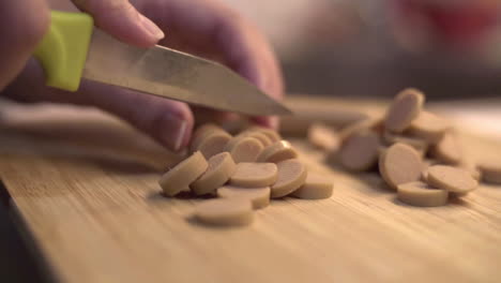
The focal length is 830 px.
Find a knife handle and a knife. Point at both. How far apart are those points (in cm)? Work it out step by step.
Knife handle: at (65, 48), depth ≈ 29.7 cm
Knife: at (142, 69), depth ≈ 31.8 cm
Offset in the image plane ≈ 2.5 cm
Depth offset = 31.8 − 29.7 = 2.1 cm
Distance = √(offset in the image plane² + depth offset²) = √(2.5² + 2.1²) = 3.3 cm
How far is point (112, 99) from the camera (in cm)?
36.8
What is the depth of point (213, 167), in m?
0.309
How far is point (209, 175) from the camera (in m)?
0.305
